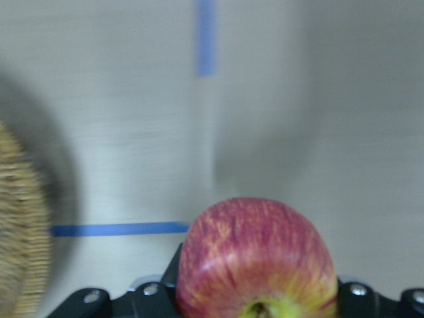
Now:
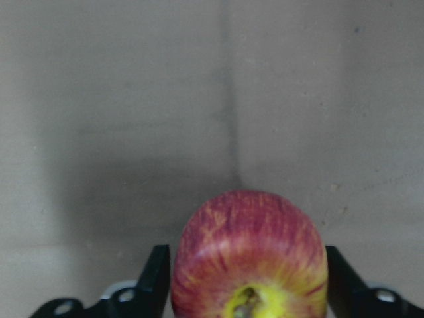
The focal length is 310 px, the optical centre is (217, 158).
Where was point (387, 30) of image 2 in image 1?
out of view
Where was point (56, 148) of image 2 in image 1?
out of view
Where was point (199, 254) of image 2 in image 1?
moved
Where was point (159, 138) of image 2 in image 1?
out of view
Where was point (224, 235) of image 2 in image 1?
moved
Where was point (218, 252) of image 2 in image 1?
moved
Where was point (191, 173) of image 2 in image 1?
out of view
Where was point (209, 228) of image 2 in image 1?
moved
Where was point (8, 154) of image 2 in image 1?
out of view
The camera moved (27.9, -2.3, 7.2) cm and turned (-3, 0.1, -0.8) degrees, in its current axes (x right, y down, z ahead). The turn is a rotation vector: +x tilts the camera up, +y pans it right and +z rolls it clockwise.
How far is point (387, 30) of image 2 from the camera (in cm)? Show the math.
Same point in image 1: out of view, so can't triangulate
Depth ≈ 14.8 cm
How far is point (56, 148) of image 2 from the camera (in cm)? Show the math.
Same point in image 1: out of view, so can't triangulate
Depth ≈ 16.6 cm
